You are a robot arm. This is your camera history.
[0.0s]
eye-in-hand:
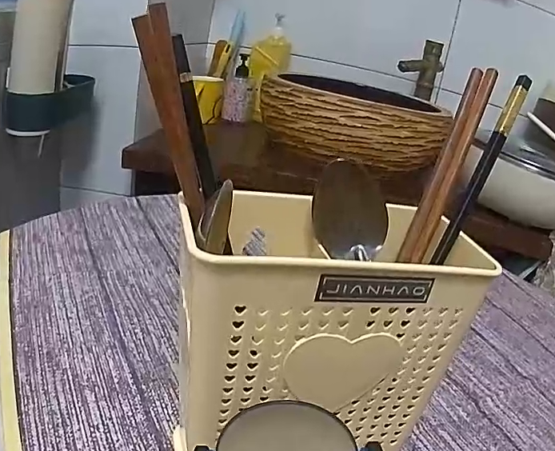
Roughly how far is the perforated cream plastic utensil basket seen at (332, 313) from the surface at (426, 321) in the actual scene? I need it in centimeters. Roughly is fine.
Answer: Somewhere around 5 cm.
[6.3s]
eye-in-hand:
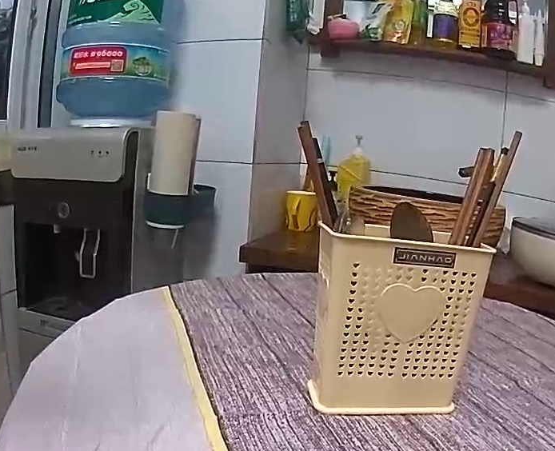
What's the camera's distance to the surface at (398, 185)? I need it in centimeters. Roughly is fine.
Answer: Somewhere near 142 cm.
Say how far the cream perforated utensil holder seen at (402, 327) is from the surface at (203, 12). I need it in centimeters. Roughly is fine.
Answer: Roughly 99 cm.
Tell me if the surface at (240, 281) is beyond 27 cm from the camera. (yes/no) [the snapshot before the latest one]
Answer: no
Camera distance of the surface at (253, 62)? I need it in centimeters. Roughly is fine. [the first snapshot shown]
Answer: That's 113 cm.
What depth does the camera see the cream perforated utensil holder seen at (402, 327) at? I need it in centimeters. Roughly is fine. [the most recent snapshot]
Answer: 38 cm, roughly.
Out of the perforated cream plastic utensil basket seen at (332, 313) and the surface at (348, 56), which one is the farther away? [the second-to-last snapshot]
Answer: the surface at (348, 56)
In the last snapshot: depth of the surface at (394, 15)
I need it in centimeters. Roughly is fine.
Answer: 128 cm or so.
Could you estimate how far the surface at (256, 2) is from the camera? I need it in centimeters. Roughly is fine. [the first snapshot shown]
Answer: 115 cm, roughly.
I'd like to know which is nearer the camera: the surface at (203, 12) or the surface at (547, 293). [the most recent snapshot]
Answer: Pretty sure it's the surface at (547, 293).
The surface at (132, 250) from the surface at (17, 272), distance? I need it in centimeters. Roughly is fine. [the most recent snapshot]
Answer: Roughly 32 cm.
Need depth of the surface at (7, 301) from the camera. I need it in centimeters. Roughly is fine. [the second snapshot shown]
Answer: 102 cm or so.
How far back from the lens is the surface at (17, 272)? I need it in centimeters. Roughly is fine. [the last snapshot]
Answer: Roughly 102 cm.
